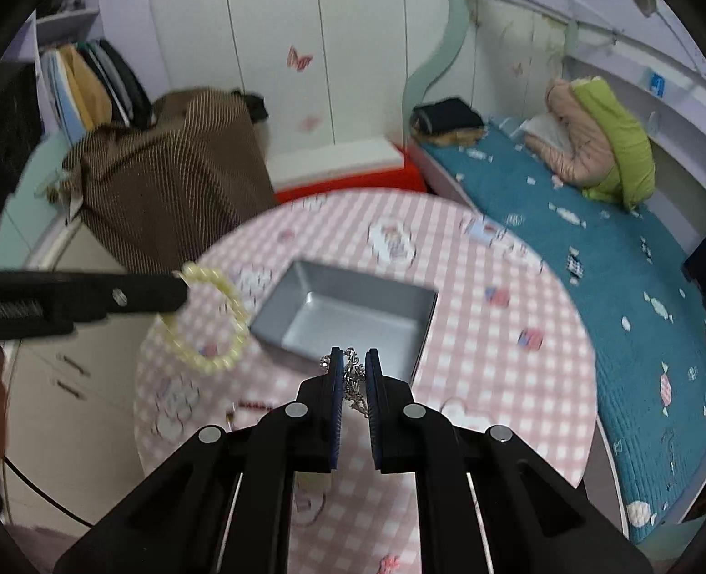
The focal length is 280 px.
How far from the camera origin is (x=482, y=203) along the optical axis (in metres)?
0.861

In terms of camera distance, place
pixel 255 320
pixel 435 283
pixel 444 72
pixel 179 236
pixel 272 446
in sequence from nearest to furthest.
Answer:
pixel 272 446, pixel 255 320, pixel 435 283, pixel 179 236, pixel 444 72

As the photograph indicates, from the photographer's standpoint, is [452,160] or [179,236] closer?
[179,236]

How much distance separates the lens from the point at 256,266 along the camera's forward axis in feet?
1.213

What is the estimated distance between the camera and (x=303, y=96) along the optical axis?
43.72 inches

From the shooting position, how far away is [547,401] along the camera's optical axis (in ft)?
0.703

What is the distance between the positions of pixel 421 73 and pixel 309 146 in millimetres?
704

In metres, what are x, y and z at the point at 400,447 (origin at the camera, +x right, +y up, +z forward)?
(0.013, -0.044, 0.068)

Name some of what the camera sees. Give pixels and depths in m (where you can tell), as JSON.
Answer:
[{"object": "silver chain", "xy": [354, 378]}, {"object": "bracelet", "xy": [208, 318]}, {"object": "teal cover", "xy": [581, 272], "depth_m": 0.636}, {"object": "tray", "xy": [280, 304], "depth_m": 0.269}]

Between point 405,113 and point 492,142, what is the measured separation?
1.563 ft

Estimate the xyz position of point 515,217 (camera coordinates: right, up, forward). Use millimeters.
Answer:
(541, 230, 805)

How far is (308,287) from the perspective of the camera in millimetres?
310

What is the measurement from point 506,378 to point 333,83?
4.531 ft

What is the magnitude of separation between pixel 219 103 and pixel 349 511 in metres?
1.034

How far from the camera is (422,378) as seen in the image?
0.253 m

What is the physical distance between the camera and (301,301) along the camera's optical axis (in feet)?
1.020

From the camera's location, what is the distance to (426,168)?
1198 mm

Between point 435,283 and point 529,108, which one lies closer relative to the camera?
point 435,283
